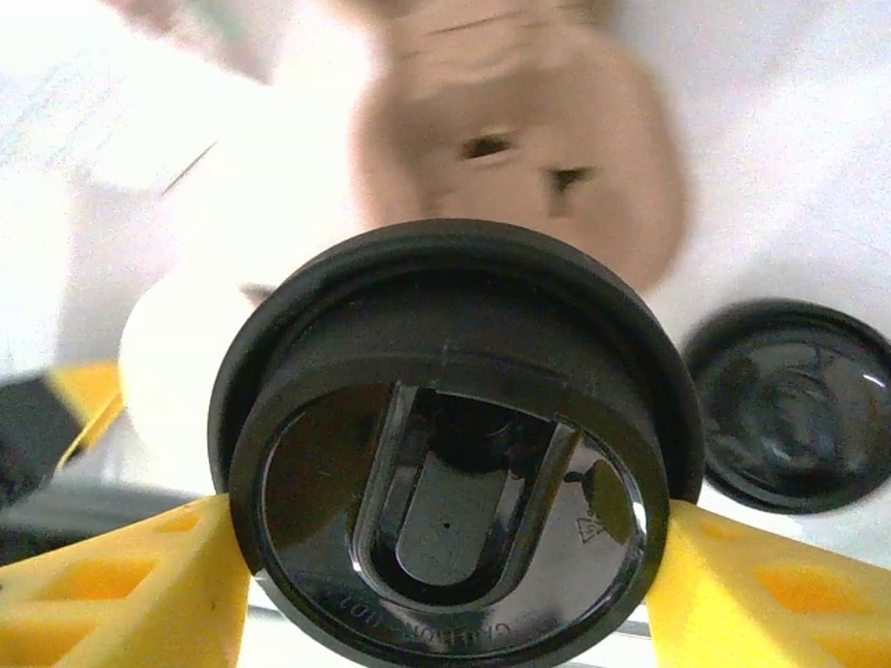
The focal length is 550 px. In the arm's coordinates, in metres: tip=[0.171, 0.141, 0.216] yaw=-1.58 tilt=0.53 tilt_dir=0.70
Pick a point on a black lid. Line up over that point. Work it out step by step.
Black lid: at (446, 486)
Where the gripper would land: (450, 529)
Offset right in the picture: about 0.003 m
Offset up in the picture: about 0.011 m
Picture right, in the arm's axes = (cos(yaw), sin(yaw)) = (cos(-1.58), sin(-1.58)) = (-0.009, -1.000)
Picture up, in the arm's axes = (-sin(yaw), cos(yaw)) = (1.000, -0.009)
Move = offset right * picture right + offset up * picture up = 0.003 * (-0.009, -1.000) + 0.011 * (1.000, -0.009) = (0.011, -0.003) m
Goal = tip + move = (0.171, 0.141) + (0.011, -0.003) = (0.182, 0.138) m
Distance to move = sqrt(0.011^2 + (-0.003)^2) = 0.011 m
Lined up before the move (within 0.02 m)? 0.011 < 0.02, so yes
